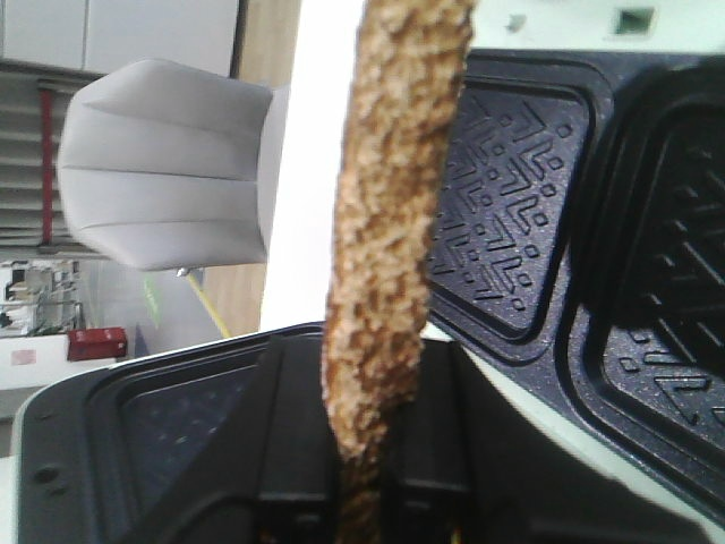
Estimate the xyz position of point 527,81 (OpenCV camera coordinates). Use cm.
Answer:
(6.9, -7.0, 23.5)

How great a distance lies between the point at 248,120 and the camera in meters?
1.40

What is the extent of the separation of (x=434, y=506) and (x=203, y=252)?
130.3 centimetres

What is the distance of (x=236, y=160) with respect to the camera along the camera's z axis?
1.43 metres

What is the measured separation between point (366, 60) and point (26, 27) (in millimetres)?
2903

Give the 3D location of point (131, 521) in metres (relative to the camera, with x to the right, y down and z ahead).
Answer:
(-0.076, 0.091, 0.185)

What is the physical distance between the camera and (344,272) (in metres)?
0.08

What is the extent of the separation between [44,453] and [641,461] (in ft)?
0.70

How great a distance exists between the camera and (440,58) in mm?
72

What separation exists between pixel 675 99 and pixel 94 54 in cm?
286.9

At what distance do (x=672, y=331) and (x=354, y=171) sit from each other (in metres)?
0.15

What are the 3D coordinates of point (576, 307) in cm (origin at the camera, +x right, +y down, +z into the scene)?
(8.1, 2.3, 21.4)

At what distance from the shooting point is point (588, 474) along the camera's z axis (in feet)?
0.24

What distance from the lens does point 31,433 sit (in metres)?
0.22

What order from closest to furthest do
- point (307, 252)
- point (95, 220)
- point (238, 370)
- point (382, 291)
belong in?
point (382, 291) → point (238, 370) → point (307, 252) → point (95, 220)

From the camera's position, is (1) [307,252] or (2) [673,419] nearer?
(2) [673,419]

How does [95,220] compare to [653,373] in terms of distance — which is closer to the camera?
[653,373]

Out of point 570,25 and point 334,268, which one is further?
point 570,25

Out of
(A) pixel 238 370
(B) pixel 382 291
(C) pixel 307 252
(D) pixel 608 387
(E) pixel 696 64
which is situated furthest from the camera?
(C) pixel 307 252

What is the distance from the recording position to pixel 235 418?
8.6 centimetres

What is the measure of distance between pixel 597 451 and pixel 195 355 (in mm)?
191

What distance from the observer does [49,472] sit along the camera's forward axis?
0.20m

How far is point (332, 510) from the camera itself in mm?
75
